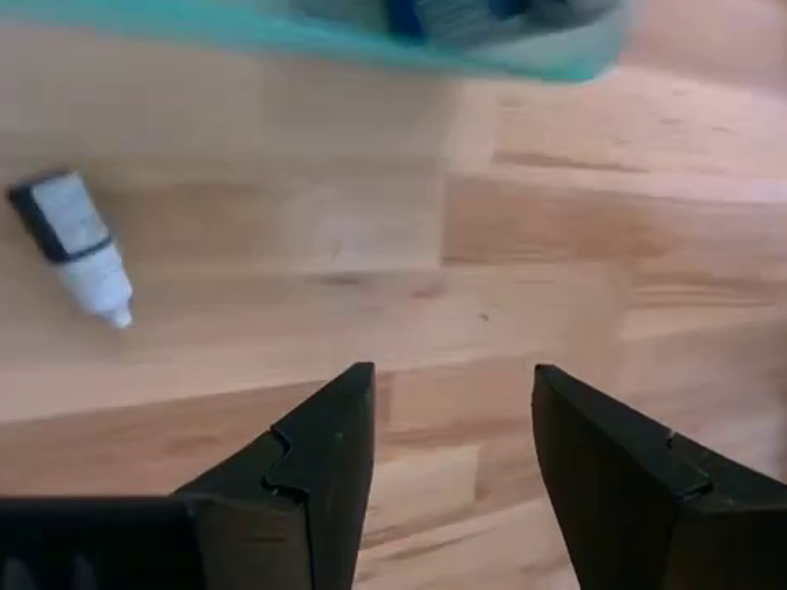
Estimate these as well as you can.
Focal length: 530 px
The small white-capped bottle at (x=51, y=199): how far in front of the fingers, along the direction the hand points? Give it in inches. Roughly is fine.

about 2 inches

